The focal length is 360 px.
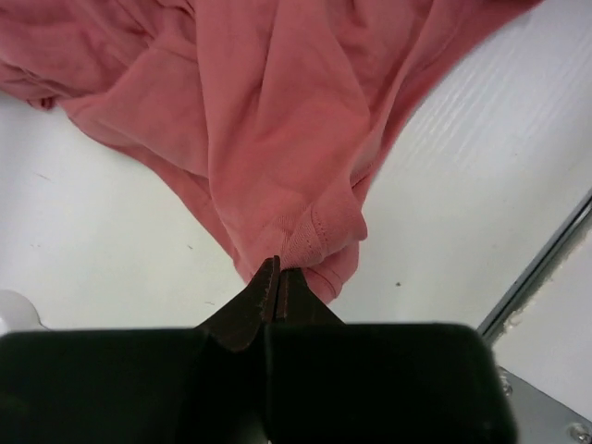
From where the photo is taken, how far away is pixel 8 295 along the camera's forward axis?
0.31 m

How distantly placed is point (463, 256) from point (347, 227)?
0.13 meters

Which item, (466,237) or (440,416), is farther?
(466,237)

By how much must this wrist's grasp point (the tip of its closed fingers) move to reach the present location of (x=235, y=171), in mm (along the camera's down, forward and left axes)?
(-49, 69, 32)

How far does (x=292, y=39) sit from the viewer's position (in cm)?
19.8

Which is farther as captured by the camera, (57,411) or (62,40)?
(62,40)

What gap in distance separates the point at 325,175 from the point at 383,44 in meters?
0.09

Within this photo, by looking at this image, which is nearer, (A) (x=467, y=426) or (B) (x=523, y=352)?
(A) (x=467, y=426)

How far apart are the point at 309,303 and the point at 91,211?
257 millimetres

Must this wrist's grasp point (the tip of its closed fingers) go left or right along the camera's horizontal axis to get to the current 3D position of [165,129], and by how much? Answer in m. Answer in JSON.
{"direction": "left", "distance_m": 0.075}

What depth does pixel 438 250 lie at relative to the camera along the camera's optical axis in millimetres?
251

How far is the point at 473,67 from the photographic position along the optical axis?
0.23 meters

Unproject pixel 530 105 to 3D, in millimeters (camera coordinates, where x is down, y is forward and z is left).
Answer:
(-74, 227, -146)

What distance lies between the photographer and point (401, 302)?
0.855 ft

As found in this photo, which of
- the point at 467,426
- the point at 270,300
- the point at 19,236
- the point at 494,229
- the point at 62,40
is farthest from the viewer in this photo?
the point at 19,236

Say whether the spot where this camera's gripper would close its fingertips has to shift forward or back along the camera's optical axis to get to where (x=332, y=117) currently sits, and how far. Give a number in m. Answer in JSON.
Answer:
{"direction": "forward", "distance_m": 0.060}

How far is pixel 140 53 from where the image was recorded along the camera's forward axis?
21.2cm

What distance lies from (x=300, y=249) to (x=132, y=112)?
14.1cm

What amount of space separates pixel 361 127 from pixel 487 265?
13.2 cm

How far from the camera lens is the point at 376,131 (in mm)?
208

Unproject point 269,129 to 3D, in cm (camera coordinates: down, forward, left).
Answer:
(-5.5, 21.4, 1.8)

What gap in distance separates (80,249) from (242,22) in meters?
0.22

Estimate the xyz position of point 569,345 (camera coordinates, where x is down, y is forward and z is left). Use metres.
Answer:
(0.083, 0.243, -0.183)

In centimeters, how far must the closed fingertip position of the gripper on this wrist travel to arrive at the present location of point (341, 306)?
13.2

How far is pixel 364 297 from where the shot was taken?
0.26 meters

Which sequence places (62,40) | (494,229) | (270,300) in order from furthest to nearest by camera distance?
(494,229) → (62,40) → (270,300)

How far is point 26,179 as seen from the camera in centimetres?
29.0
